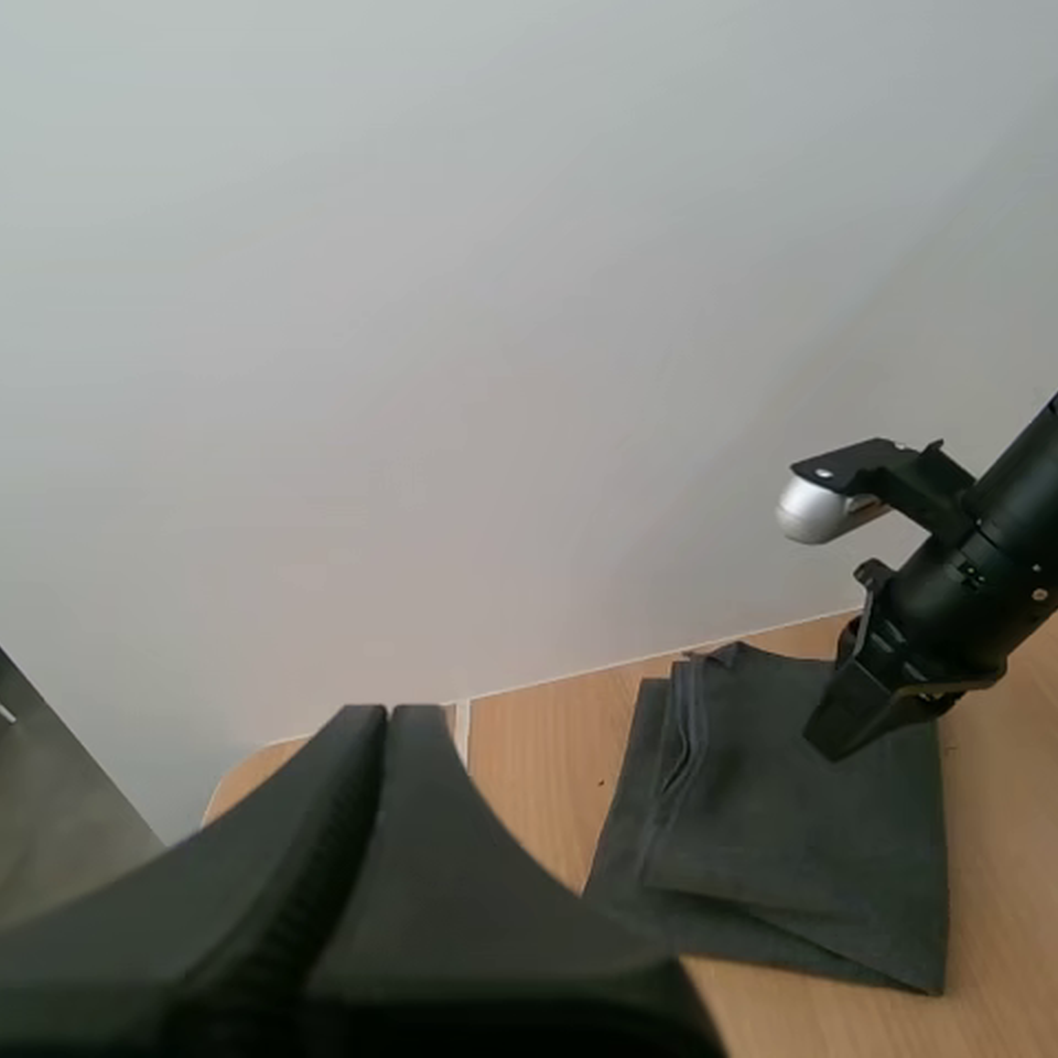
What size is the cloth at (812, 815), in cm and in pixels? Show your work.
Physical size ≈ 19.1 cm
Edges: (619, 782), (943, 838)
Size in the image = sqrt((943 - 619)^2 + (838 - 782)^2) = 329 px
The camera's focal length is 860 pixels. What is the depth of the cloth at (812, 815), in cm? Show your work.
Depth = focal length * physical size / size in the image = 860 * 19.1 / 329 = 49.9 cm
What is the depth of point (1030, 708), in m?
0.516
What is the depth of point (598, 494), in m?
0.595
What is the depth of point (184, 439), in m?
0.581
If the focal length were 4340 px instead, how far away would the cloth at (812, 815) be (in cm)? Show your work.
Depth = focal length * physical size / size in the image = 4340 * 19.1 / 329 = 252.0 cm
